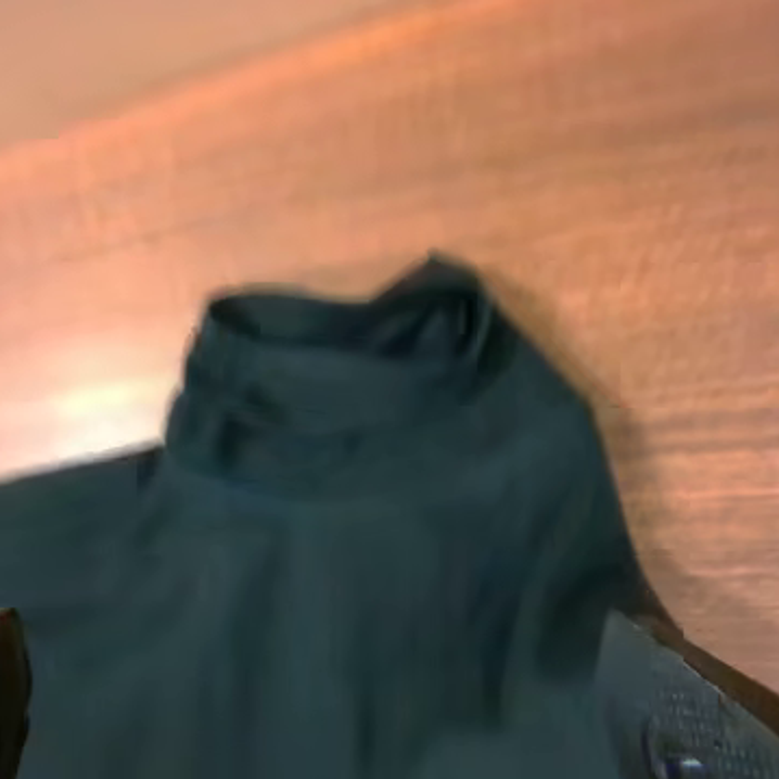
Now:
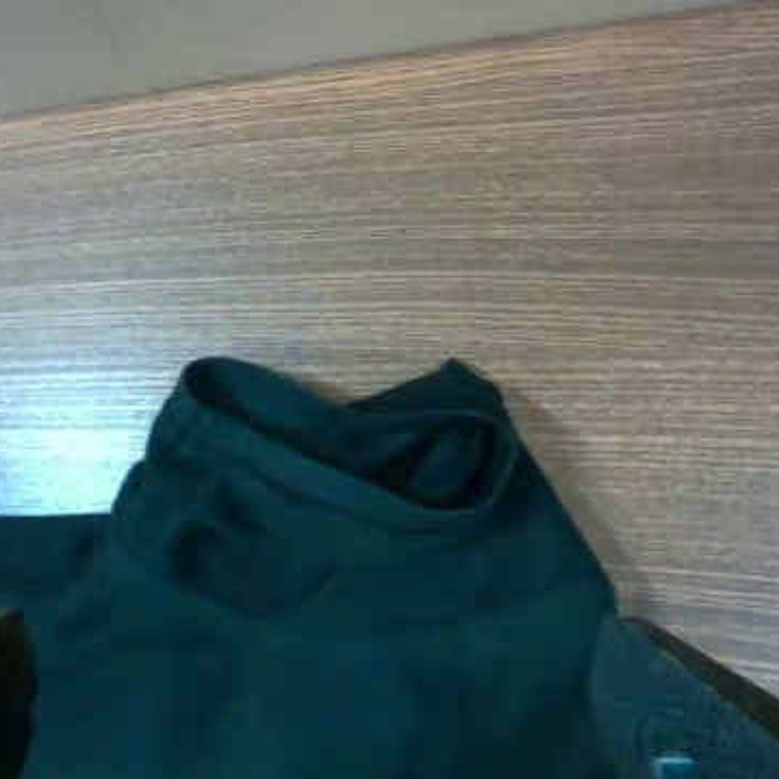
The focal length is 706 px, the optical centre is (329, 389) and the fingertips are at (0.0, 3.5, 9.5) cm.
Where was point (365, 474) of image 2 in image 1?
[370, 356]
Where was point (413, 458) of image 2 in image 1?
[411, 336]
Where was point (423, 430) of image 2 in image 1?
[417, 313]
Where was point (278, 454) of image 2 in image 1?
[294, 355]
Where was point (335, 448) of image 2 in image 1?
[342, 339]
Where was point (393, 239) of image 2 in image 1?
[370, 170]
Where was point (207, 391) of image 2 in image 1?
[228, 317]
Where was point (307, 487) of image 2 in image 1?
[322, 376]
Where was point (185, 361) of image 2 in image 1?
[208, 303]
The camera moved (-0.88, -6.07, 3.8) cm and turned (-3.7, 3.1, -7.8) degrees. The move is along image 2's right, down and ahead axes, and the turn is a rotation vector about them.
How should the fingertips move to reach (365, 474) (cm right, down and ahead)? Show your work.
Match in image 1: (370, 356)
Lens distortion: small
Without the rotation = (370, 356) rotated by (3.7, -3.1, 7.8) degrees = (339, 314)
Parallax in y = 314 - 474 = -160 px
Pixels from centre = 314 - 389 = -75 px
Depth = (focal length * move down - pixels from centre * move ahead) / parallax = (706 * (-6.07) - (-75) * 3.8) / (-160) = (-4285.42 - (-285)) / (-160) = -4000.42 / (-160) = 25.0 cm
Right of the camera = (x - centre x) * depth / focal length = (365 - 329) * 25.0 / 706 = 1.3 cm
Down from the camera = (y - centre y) * depth / focal length = (474 - 389) * 25.0 / 706 = 3.0 cm
Offset = (right, down, depth) - fingertips = (1.3, 3.0, 25.0) - (0.0, 3.5, 9.5) = (1.3, -0.5, 15.5) cm
Between the fingers? no
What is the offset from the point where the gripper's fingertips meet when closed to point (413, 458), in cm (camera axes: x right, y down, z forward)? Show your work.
Match in image 1: (411, 336)
Lens distortion: small
Without the rotation = (411, 336) rotated by (3.7, -3.1, 7.8) degrees = (383, 299)
Parallax in y = 299 - 458 = -159 px
Pixels from centre = 299 - 389 = -90 px
Depth = (focal length * move down - pixels from centre * move ahead) / parallax = (706 * (-6.07) - (-90) * 3.8) / (-159) = (-4285.42 - (-342)) / (-159) = -3943.42 / (-159) = 24.8 cm
Right of the camera = (x - centre x) * depth / focal length = (413 - 329) * 24.8 / 706 = 3.0 cm
Down from the camera = (y - centre y) * depth / focal length = (458 - 389) * 24.8 / 706 = 2.4 cm
Offset = (right, down, depth) - fingertips = (3.0, 2.4, 24.8) - (0.0, 3.5, 9.5) = (3.0, -1.1, 15.3) cm
Between the fingers? no
